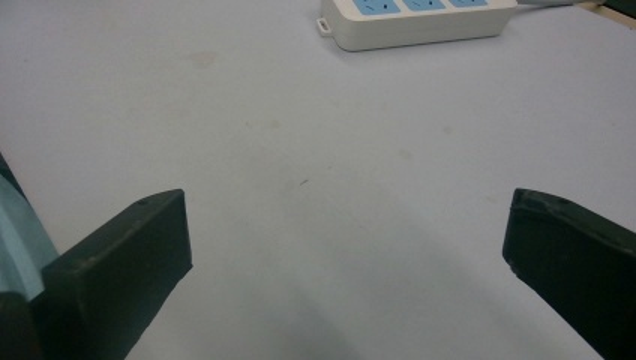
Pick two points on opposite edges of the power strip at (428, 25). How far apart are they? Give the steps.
Real span ≈ 17.0 cm
Opposite edges: (318, 25), (504, 25)
Span in pixels = 504 − 318 = 186 px
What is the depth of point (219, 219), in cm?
17.7
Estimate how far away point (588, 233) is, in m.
0.067
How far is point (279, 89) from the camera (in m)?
0.240
